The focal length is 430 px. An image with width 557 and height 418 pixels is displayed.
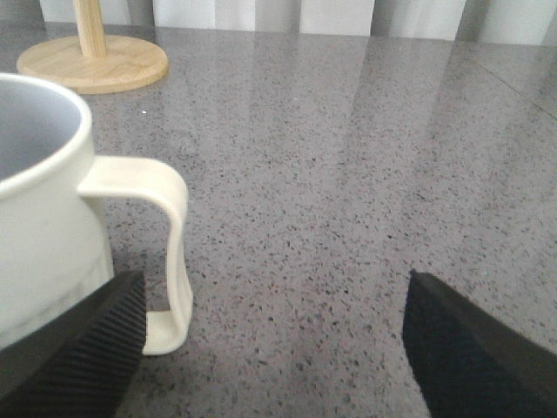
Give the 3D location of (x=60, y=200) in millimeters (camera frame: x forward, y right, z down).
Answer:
(111, -55, 0)

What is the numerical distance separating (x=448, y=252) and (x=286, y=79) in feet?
0.841

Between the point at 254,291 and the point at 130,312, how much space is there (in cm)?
11.2

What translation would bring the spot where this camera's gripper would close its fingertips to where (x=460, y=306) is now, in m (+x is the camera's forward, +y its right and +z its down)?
(-0.027, 0.035, -0.010)

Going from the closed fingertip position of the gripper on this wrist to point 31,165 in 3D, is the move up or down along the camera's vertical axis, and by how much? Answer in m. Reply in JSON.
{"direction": "up", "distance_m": 0.044}

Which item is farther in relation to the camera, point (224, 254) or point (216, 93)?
point (216, 93)

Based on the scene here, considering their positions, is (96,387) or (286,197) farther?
(286,197)

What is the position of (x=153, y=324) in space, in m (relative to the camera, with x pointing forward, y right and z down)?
(0.108, -0.031, 0.032)

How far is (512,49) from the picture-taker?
1.869ft

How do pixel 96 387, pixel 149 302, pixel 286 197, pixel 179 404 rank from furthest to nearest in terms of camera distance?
pixel 286 197
pixel 179 404
pixel 149 302
pixel 96 387

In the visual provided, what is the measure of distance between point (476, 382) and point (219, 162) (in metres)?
0.240

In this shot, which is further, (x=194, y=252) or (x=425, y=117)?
(x=425, y=117)

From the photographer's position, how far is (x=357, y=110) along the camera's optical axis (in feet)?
1.251

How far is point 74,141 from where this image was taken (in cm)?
11.4

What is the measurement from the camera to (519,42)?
0.603 metres

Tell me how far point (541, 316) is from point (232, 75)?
331 mm

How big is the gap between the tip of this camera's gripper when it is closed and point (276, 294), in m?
0.088

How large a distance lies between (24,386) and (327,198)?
217 mm

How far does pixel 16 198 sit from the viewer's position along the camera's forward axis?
9.9 centimetres

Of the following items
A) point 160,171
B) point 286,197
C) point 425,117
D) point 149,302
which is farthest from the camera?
point 425,117

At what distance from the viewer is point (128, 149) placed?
0.300 meters

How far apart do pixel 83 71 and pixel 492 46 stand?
503 millimetres

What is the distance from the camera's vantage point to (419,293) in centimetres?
10.0

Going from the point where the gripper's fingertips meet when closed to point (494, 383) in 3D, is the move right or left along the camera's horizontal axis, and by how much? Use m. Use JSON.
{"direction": "right", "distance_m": 0.031}

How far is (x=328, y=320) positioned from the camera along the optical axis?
19.4 centimetres

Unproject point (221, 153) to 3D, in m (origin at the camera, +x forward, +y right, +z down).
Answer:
(0.305, -0.038, -0.032)

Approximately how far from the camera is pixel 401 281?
0.713 feet
